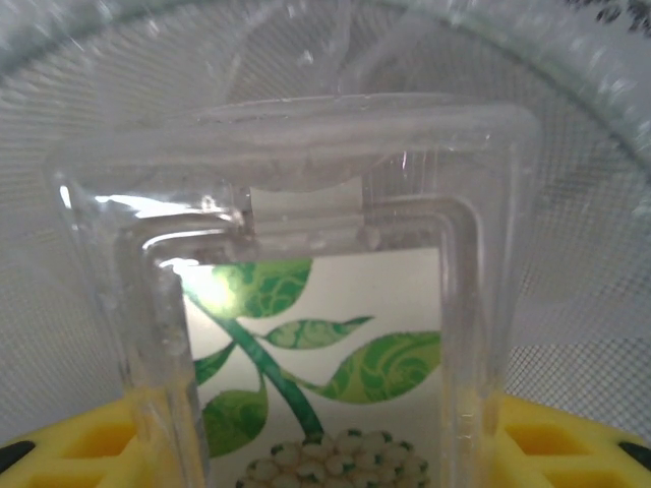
### What's the camera depth reading for the point at [41, 339]? Give it in centimetres.
The estimated depth of the point at [41, 339] from the camera is 16.4 cm.

### distance from camera to the point at [522, 49]? Give it in centimetres.
The z-distance from the camera to the point at [522, 49] is 12.9 cm.

### What distance separates the point at [604, 142] from the point at [402, 96]? Give it in centimetres.
The straight-line distance between the point at [604, 142] and the point at [402, 96] is 7.1 cm.

### What is the depth value of the point at [617, 112]? Give it in centimetres.
The distance from the camera to the point at [617, 112] comes out to 12.6 cm.

### I'm wondering how far the point at [522, 49] is from the point at [41, 339]. Give it in centimetres.
Between the point at [41, 339] and the point at [522, 49], the distance is 21.2 cm.

### Quick one: depth of the point at [402, 96]? Give it in centimetres.
Judging by eye, the point at [402, 96] is 15.2 cm from the camera.

